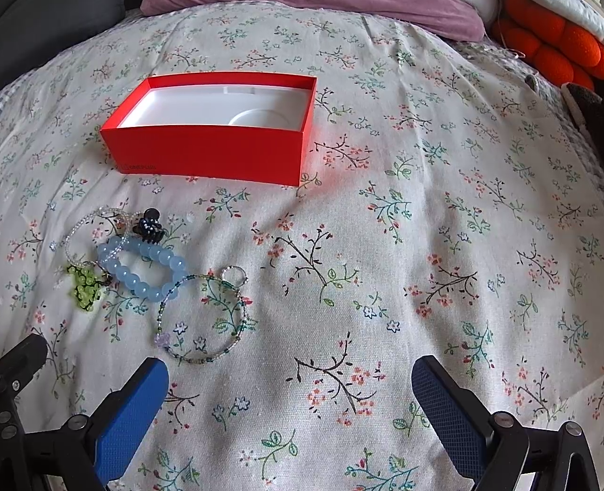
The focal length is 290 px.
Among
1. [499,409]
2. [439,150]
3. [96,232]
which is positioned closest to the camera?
[499,409]

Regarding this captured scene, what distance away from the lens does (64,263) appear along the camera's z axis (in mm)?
189

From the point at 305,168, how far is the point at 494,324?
0.200 m

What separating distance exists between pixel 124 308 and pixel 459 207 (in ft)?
0.935

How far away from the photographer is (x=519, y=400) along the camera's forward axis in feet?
0.477

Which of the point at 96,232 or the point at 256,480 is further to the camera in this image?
the point at 96,232

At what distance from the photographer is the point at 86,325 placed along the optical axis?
0.533 feet

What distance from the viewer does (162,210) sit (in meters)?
0.218

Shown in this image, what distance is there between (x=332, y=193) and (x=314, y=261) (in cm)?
6.2

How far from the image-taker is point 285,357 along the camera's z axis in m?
0.163

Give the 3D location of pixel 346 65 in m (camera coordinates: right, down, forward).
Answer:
(0.062, -0.248, 0.342)

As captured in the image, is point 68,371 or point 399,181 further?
point 399,181

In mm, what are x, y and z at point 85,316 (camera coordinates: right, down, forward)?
(-159, 48, 166)

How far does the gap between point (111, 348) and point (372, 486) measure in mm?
191

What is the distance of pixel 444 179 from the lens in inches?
10.01

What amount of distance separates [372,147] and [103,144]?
28.8 cm

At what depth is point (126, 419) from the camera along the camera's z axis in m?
0.063

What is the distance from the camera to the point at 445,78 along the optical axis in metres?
0.341

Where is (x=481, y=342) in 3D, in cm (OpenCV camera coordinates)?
(12.4, 6.3, 16.5)

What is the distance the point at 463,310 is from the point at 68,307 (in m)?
0.294

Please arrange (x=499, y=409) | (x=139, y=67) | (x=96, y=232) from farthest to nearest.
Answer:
(x=139, y=67), (x=96, y=232), (x=499, y=409)

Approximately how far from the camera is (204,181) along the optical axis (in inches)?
9.35
